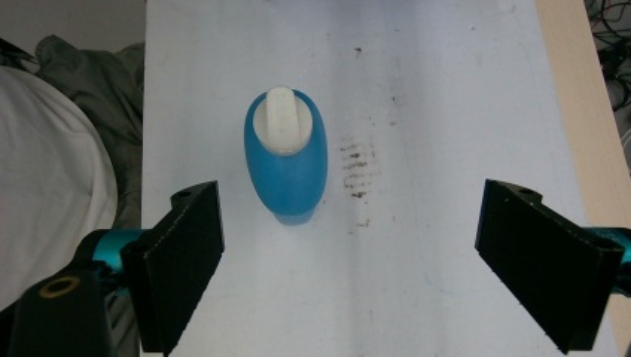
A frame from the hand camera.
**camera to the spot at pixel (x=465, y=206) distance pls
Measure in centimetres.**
About 36.8 cm

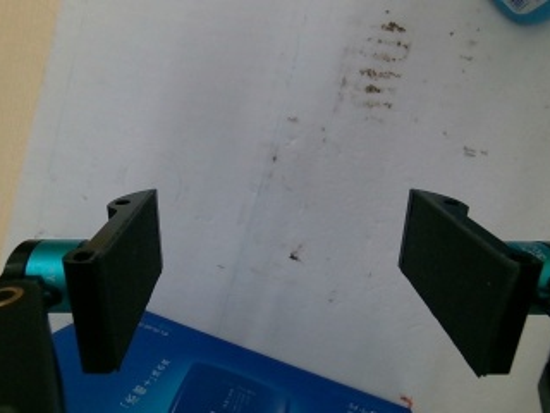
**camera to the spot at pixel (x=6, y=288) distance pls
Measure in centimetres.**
About 6.5 cm

